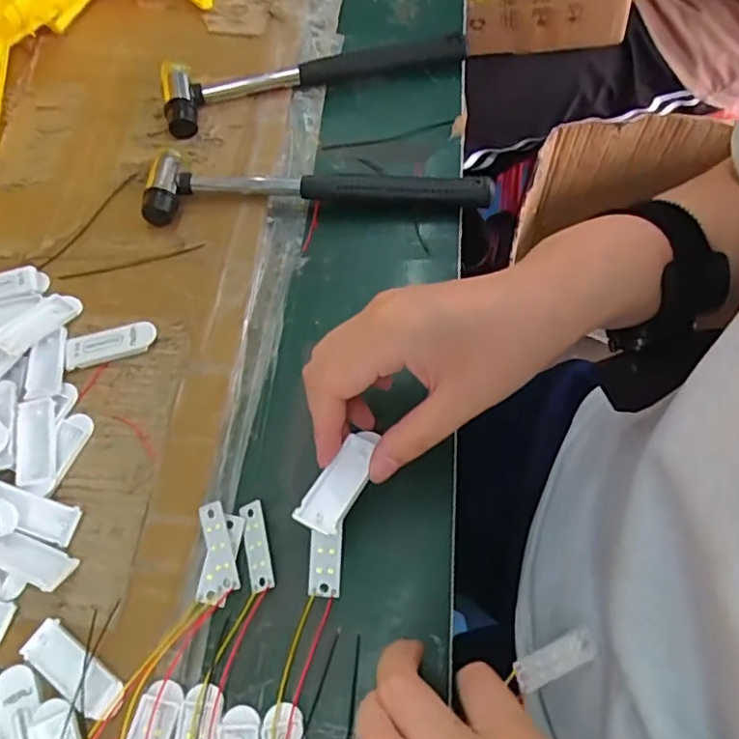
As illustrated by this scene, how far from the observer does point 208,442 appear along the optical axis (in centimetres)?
35.1

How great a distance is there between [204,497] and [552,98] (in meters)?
0.625

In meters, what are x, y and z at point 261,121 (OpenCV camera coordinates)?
(-0.082, -0.189, 0.456)

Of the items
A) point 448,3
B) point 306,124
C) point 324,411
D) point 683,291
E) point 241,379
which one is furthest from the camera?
point 448,3

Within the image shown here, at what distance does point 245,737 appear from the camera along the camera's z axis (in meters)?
0.285

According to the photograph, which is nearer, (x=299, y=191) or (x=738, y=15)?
(x=299, y=191)

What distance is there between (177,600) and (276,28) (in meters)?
0.437

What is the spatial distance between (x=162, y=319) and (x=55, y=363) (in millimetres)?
70

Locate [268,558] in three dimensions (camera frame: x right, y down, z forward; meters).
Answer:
(-0.053, 0.100, 0.316)

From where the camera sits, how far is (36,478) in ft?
1.112

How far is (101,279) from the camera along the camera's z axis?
1.330ft

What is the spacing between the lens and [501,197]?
4.070 feet

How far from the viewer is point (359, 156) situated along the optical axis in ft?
1.447

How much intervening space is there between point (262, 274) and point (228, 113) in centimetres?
15.1

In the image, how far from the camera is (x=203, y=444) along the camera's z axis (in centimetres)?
35.0

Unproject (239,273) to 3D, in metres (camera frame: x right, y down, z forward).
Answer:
(-0.087, -0.064, 0.401)

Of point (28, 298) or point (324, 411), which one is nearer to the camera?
point (324, 411)

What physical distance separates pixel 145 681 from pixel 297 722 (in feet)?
0.255

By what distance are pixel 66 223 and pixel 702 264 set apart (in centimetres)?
40.5

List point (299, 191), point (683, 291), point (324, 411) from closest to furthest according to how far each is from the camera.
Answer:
point (324, 411)
point (683, 291)
point (299, 191)

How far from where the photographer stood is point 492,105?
72.5 cm

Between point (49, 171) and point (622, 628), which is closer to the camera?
point (622, 628)

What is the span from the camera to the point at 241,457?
0.347 meters
